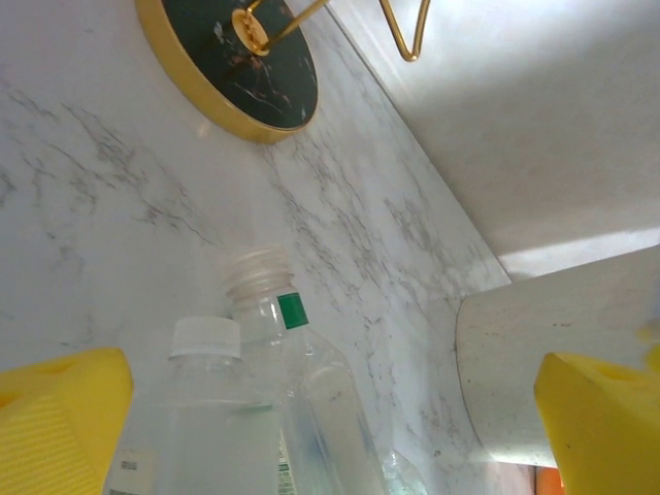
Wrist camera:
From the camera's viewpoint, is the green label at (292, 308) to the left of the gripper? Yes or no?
Yes

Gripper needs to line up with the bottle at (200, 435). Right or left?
Left

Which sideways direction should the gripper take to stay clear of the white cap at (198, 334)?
Right

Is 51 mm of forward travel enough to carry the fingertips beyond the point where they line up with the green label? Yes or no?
No

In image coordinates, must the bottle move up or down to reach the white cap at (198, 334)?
Up

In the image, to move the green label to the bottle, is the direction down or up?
Down

